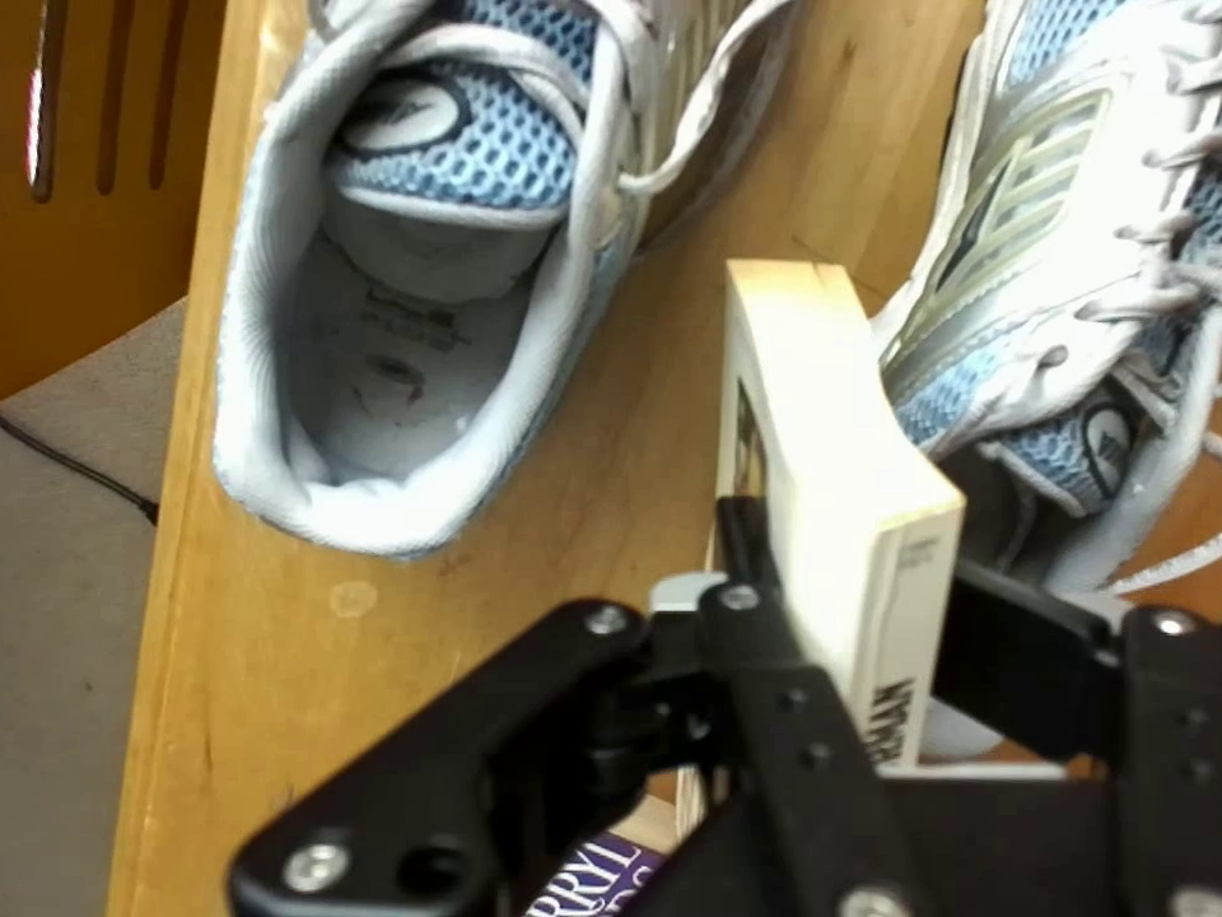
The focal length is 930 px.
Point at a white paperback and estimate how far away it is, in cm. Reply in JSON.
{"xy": [821, 434], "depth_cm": 13.2}
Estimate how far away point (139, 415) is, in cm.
108.6
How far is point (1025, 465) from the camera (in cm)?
19.3
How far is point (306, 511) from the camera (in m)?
0.196
